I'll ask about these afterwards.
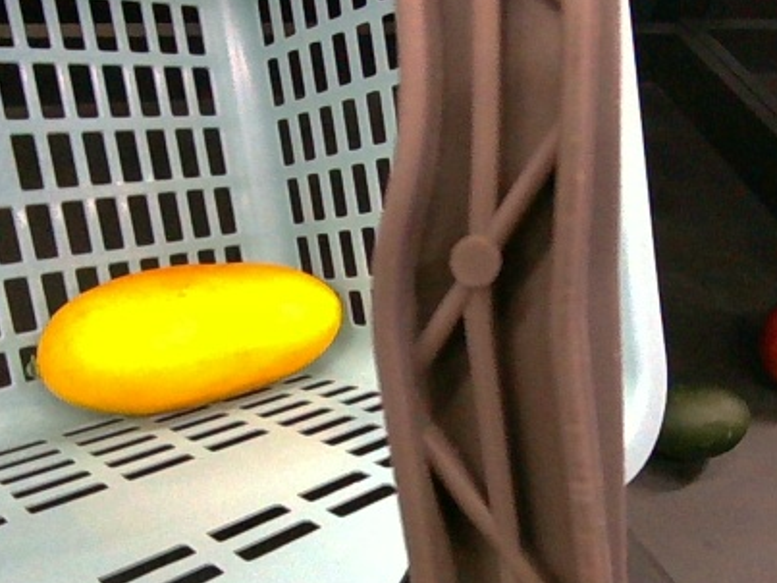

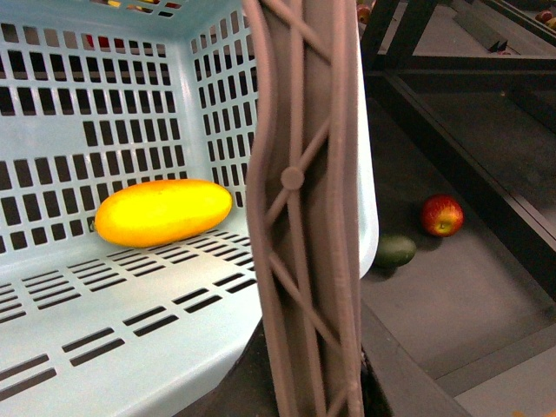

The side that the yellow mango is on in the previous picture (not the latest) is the left.
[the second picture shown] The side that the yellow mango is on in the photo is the left.
